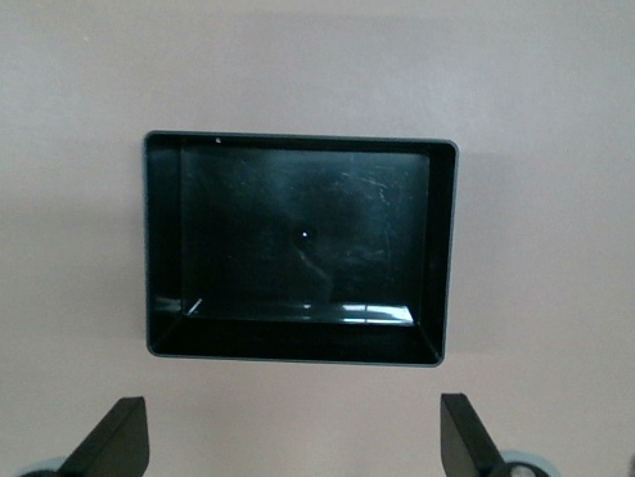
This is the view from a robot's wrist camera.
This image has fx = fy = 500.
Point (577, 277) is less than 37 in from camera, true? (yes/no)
Yes.
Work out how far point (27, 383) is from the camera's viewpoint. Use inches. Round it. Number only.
27
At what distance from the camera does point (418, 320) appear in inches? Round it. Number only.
25
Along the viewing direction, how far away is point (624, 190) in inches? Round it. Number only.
23
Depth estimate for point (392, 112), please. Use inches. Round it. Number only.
23
